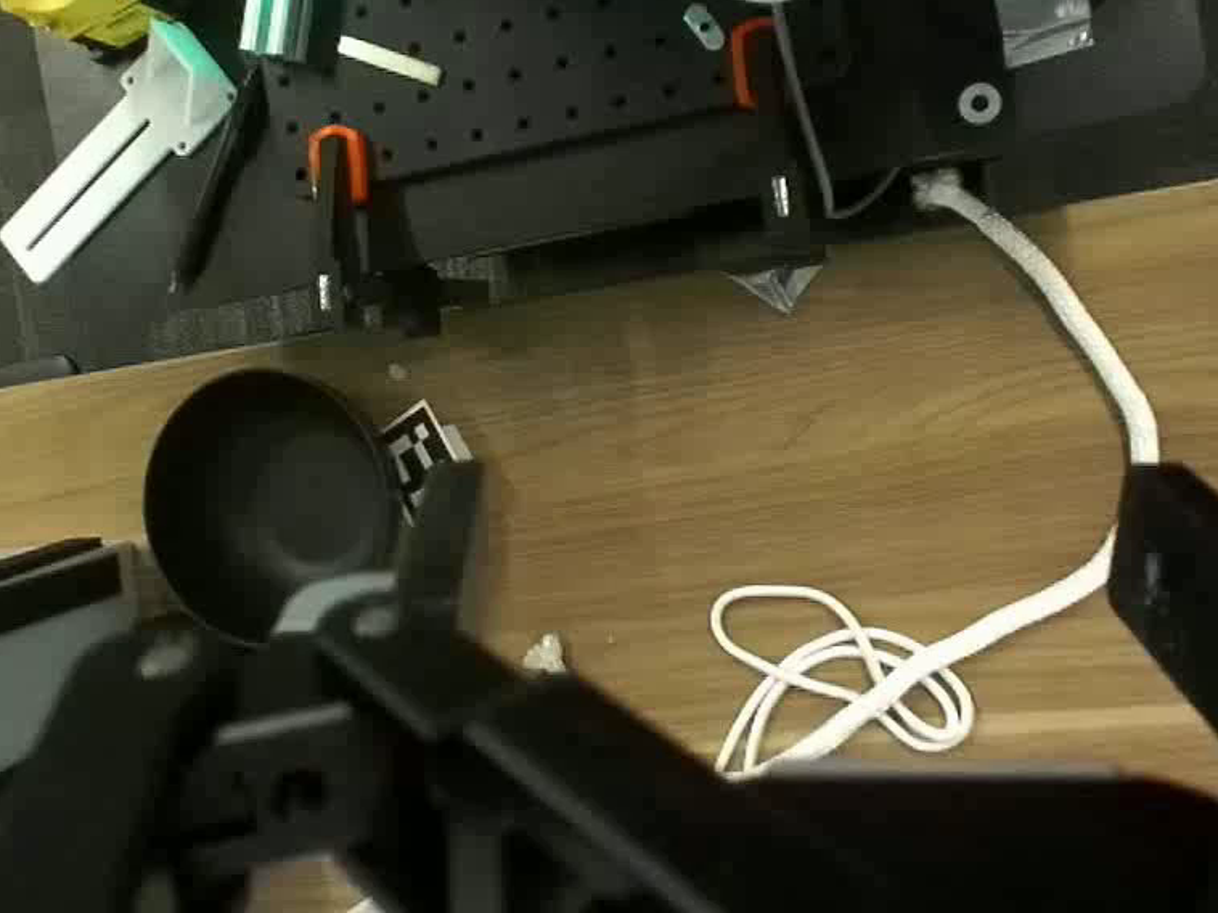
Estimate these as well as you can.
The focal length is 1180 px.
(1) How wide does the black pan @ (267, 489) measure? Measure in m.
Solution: 0.154
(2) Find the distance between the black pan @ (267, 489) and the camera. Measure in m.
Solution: 0.786
